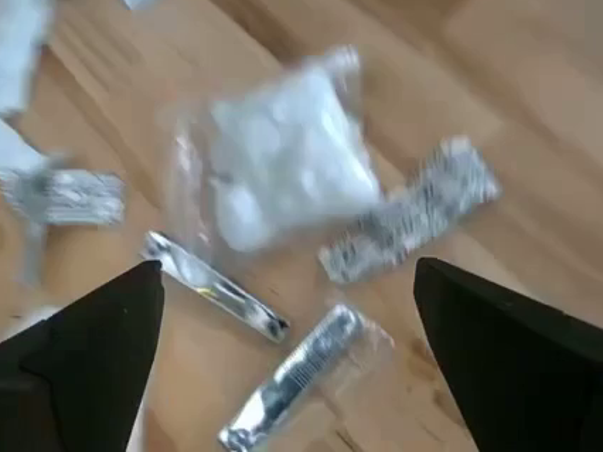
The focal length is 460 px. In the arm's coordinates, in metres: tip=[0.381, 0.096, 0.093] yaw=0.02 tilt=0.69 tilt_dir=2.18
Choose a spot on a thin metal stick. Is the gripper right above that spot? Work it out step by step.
Thin metal stick: pixel (215, 286)
Going straight down, the gripper lands at: (371, 280)
Gap right in the picture ~ -0.068 m
Gap up in the picture ~ -0.003 m
Picture right, in the arm's axes = (cos(yaw), sin(yaw)) = (cos(0.02), sin(0.02)) = (1.000, 0.020)
Picture up, in the arm's axes = (-sin(yaw), cos(yaw)) = (-0.020, 1.000)
Move = gap right * picture right + gap up * picture up = -0.068 * (1.000, 0.020) + (-0.003) * (-0.020, 1.000) = (-0.068, -0.004) m
Target = tip + move = (0.381, 0.096) + (-0.068, -0.004) = (0.313, 0.092) m
Length of the move = sqrt((-0.068)**2 + (-0.004)**2) = 0.068 m
Lined up (within 0.02 m)? 0.068 >= 0.02, so no
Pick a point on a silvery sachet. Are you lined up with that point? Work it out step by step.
Silvery sachet: pixel (297, 376)
Going straight down, the gripper lands at: (371, 280)
Gap right in the picture ~ -0.032 m
Gap up in the picture ~ -0.040 m
Picture right, in the arm's axes = (cos(yaw), sin(yaw)) = (cos(0.02), sin(0.02)) = (1.000, 0.020)
Picture up, in the arm's axes = (-sin(yaw), cos(yaw)) = (-0.020, 1.000)
Move = gap right * picture right + gap up * picture up = -0.032 * (1.000, 0.020) + (-0.040) * (-0.020, 1.000) = (-0.031, -0.041) m
Target = tip + move = (0.381, 0.096) + (-0.031, -0.041) = (0.350, 0.055) m
Length of the move = sqrt((-0.031)**2 + (-0.041)**2) = 0.051 m
Lined up (within 0.02 m)? 0.051 >= 0.02, so no
